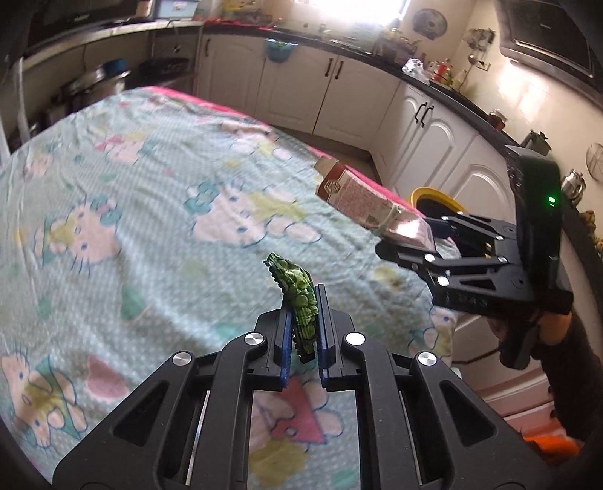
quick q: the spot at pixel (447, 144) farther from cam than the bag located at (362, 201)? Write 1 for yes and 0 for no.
1

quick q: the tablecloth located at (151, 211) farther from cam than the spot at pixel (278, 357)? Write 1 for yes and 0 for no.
1

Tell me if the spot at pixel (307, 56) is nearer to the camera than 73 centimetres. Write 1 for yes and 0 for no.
0

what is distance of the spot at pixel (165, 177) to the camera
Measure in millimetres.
I'd estimate 223 millimetres.

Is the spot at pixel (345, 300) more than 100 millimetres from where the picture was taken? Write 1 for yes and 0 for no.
1

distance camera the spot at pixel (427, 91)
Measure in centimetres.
I'd estimate 79.9 centimetres.

